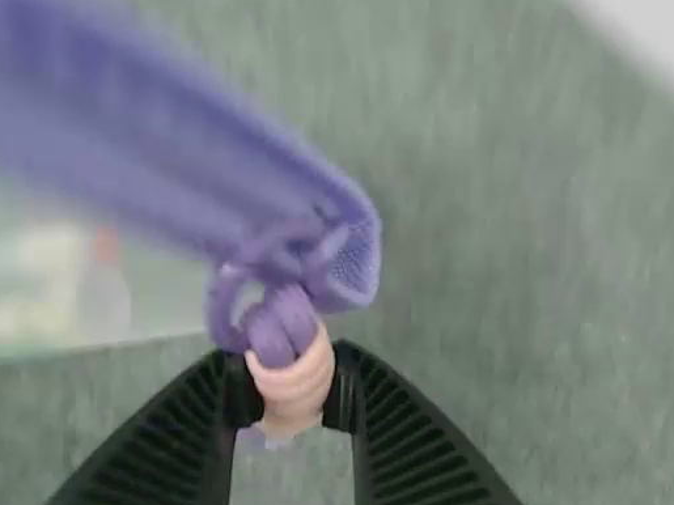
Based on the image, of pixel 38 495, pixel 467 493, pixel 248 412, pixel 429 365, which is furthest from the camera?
pixel 429 365

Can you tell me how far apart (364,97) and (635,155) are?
164mm

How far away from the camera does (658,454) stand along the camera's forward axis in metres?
0.310

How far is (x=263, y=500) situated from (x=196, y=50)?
198mm

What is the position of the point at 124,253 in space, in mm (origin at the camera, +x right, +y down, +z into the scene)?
(-87, 0, 244)

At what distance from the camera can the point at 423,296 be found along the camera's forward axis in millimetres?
283

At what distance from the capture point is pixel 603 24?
13.47 inches

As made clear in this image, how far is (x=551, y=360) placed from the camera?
11.76 inches

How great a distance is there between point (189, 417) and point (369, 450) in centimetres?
3.1

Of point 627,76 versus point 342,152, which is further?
point 627,76

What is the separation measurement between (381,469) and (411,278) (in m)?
0.194

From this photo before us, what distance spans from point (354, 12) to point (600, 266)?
18.4cm

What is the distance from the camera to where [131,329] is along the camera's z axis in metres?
0.241

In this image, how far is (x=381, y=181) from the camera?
286mm

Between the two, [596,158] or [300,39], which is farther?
[596,158]

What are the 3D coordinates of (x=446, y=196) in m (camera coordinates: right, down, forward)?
(0.055, -0.028, 0.295)

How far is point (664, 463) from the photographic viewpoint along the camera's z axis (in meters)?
0.310

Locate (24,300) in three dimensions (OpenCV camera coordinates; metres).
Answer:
(-0.121, 0.019, 0.230)

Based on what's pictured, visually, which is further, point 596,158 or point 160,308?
point 596,158

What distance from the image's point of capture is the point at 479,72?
1.027 feet

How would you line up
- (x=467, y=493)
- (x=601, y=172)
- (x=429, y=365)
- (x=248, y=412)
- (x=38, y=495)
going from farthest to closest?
(x=601, y=172) → (x=429, y=365) → (x=38, y=495) → (x=248, y=412) → (x=467, y=493)

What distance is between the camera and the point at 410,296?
0.921 ft

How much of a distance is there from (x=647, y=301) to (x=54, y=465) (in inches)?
11.76
